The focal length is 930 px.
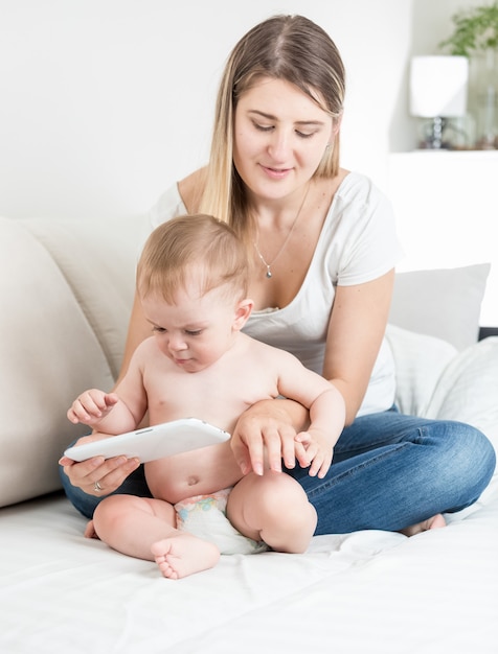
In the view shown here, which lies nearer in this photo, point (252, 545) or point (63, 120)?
point (252, 545)

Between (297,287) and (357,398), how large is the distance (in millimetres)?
253

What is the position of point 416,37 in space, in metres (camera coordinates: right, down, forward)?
(0.77, -1.32, 4.26)

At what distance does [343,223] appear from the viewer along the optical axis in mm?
1721

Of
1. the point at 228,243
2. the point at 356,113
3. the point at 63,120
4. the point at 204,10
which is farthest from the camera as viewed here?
the point at 356,113

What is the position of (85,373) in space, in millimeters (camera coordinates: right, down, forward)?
(-304, 86, 1734)

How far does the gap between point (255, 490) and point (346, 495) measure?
22 cm

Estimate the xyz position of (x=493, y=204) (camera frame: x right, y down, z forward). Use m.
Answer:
(0.98, -0.49, 3.73)

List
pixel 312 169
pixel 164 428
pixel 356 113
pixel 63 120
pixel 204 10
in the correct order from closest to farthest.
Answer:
pixel 164 428 < pixel 312 169 < pixel 63 120 < pixel 204 10 < pixel 356 113

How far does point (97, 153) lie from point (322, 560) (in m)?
1.44

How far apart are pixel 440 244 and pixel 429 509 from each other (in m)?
2.48

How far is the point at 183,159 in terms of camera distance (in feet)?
9.06

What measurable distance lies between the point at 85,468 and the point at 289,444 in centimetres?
29

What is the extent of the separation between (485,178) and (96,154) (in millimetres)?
1892

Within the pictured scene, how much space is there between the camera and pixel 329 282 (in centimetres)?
171

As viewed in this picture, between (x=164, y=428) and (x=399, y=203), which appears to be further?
(x=399, y=203)

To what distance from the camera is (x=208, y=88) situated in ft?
9.12

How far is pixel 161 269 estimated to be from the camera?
4.36 feet

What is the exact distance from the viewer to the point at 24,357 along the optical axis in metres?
1.61

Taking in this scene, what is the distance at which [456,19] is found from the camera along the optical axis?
4.31 metres

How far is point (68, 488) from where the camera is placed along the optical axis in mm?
1565

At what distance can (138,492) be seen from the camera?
62.5 inches

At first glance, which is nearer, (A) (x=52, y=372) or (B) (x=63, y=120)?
(A) (x=52, y=372)
